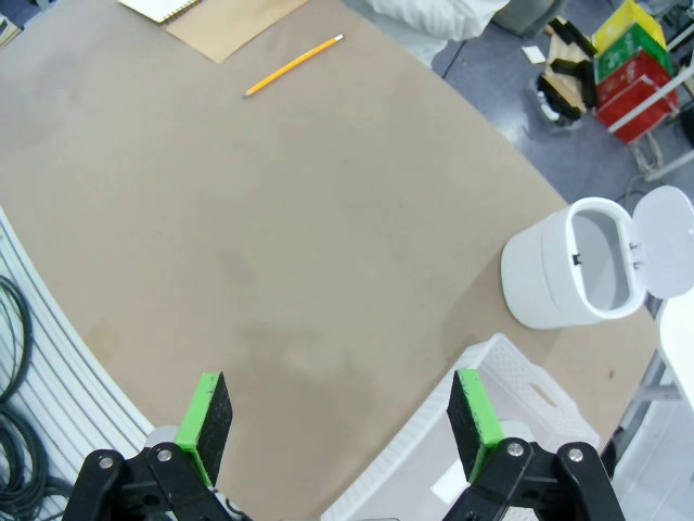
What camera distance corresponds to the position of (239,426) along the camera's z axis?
15.49 inches

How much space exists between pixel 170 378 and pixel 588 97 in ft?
7.351

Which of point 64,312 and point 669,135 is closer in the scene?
point 64,312

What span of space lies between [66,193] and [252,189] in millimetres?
251

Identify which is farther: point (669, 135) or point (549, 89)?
point (669, 135)

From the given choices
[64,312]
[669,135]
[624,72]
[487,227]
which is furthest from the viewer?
[669,135]

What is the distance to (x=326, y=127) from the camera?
0.482 meters

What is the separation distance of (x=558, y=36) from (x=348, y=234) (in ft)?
7.624

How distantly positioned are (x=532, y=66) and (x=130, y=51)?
1990 mm

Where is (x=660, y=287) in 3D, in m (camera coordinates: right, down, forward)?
(0.339, 0.020, 0.333)

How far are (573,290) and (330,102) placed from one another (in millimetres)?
374

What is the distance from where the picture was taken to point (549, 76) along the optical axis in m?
1.589

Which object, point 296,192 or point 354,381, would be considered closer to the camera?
point 354,381

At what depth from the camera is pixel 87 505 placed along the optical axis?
2.54 inches

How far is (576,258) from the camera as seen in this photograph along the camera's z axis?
13.94 inches

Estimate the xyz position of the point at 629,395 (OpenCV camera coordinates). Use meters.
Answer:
(0.437, 0.197, 0.481)

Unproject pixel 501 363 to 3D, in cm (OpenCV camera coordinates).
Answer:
(17.4, 10.7, 41.8)

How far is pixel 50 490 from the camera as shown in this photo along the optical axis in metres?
0.419

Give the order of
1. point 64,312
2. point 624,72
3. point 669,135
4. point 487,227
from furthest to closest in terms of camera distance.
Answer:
point 669,135
point 624,72
point 487,227
point 64,312

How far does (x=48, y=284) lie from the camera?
1.254 ft

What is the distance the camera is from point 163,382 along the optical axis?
1.274 feet

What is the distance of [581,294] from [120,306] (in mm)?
492

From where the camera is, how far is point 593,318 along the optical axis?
1.160 ft
